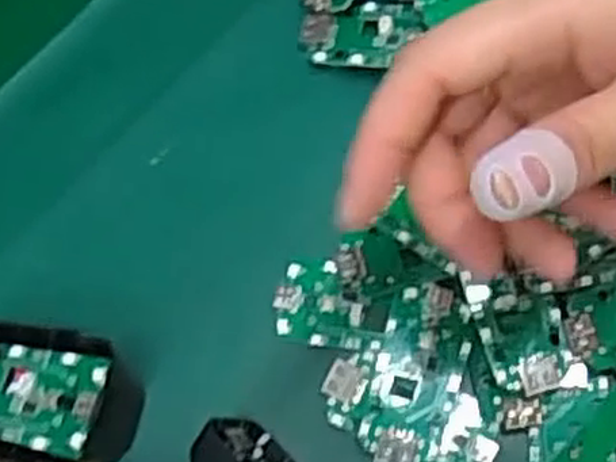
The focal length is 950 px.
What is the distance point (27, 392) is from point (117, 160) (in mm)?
96

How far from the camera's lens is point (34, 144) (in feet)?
1.263

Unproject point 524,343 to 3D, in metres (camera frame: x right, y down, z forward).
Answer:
(0.077, 0.040, 0.336)

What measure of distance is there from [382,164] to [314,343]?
12.8 centimetres

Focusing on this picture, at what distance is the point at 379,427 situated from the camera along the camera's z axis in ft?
1.108

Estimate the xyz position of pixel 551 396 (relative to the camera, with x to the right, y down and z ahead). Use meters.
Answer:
(0.087, 0.059, 0.334)

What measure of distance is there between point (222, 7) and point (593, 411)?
0.715ft

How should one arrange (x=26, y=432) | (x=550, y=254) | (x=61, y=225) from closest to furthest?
(x=550, y=254), (x=26, y=432), (x=61, y=225)

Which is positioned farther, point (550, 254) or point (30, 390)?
point (30, 390)

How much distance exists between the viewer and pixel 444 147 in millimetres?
260

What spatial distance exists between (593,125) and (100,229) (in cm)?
21.1

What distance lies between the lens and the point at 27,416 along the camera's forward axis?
1.093ft

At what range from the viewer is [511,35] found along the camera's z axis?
232mm

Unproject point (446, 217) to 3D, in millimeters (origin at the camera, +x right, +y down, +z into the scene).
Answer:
(38, -4, 263)

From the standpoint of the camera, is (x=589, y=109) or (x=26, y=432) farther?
(x=26, y=432)

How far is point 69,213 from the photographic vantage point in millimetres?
376

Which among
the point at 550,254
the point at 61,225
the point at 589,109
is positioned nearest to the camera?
the point at 589,109

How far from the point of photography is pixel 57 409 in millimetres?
329

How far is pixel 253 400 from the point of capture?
353 mm

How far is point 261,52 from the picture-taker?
1.298 feet

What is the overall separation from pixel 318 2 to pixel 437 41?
163 mm

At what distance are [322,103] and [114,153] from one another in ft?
0.276
